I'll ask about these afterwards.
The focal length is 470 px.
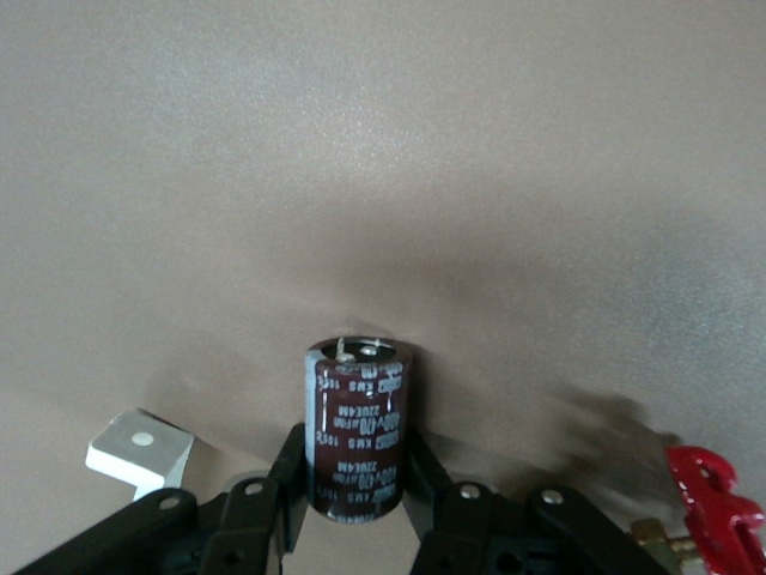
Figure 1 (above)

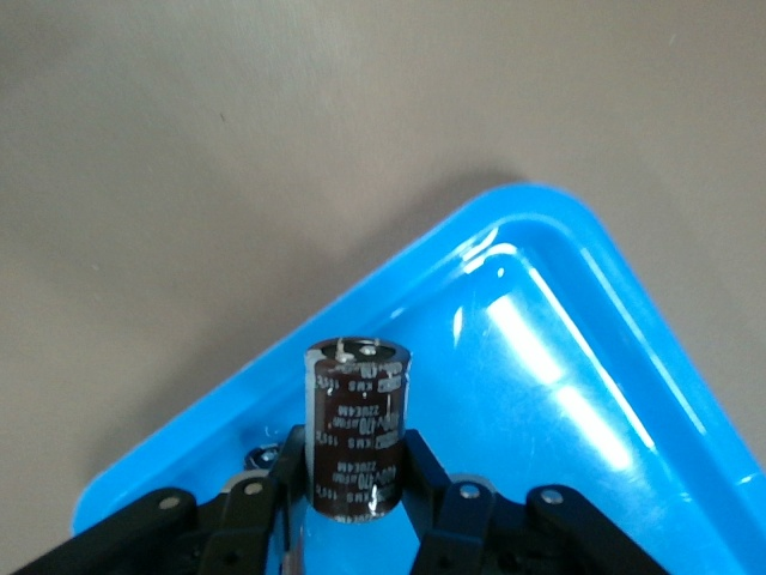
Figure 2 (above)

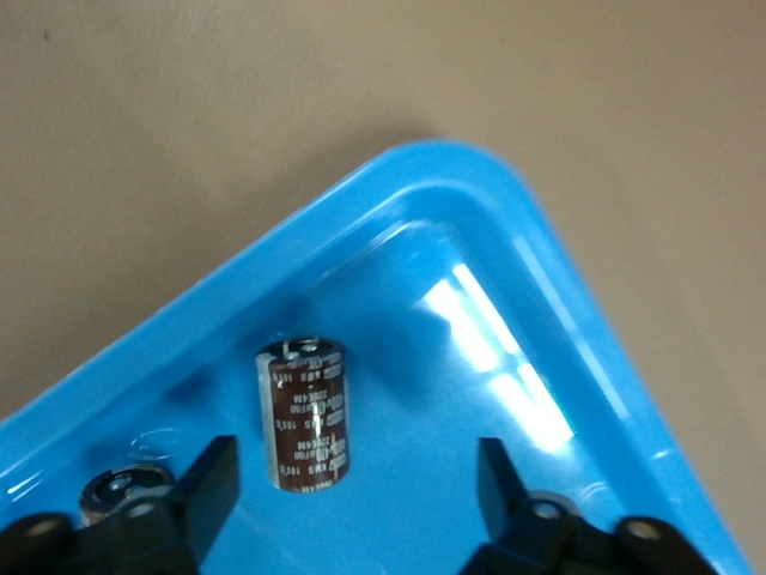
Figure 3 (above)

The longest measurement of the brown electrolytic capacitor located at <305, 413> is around 50 millimeters.
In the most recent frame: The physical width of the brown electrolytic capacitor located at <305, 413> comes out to 27 millimeters.
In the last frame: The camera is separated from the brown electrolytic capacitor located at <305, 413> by 146 millimeters.
